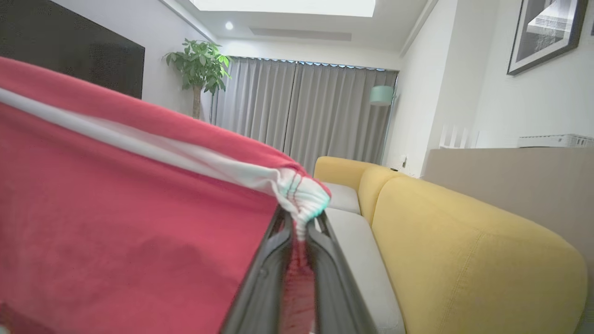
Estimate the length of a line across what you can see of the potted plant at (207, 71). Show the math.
Physical size ≈ 74.5 cm
Endpoints: (181, 85), (229, 61)
Size in the image = √((229 − 181)² + (85 − 61)²) = 54 px
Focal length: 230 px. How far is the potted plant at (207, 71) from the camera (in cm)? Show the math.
Depth = focal length × physical size ÷ size in the image = 230 × 74.5 ÷ 54 = 317.3 cm
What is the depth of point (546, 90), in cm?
100.1
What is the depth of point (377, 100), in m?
2.98
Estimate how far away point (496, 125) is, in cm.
133.7
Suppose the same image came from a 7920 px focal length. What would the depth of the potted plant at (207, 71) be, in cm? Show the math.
Depth = focal length × physical size ÷ size in the image = 7920 × 74.5 ÷ 54 = 10926.7 cm
